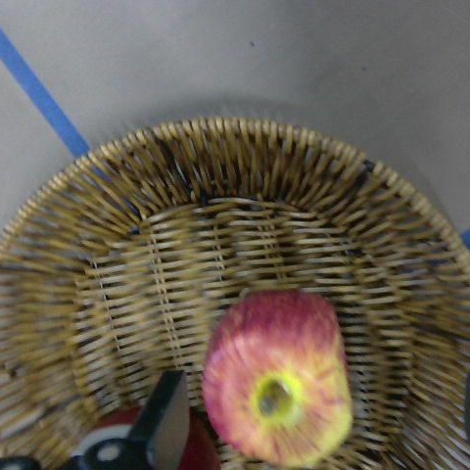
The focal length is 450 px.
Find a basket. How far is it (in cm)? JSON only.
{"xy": [112, 278], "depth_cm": 23.0}
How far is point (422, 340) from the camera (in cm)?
23.1
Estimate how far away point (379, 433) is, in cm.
24.8
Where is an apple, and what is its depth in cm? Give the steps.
Pixel: (274, 376)
Endpoints: (203, 391), (345, 370)
Span in the image = √((345 - 203)² + (391 - 370)²) = 144 px
Physical span ≈ 5.8 cm
Distance from the camera = focal length · physical span / span in the image = 450 · 5.8 / 144 = 18.1 cm
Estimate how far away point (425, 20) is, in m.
0.21
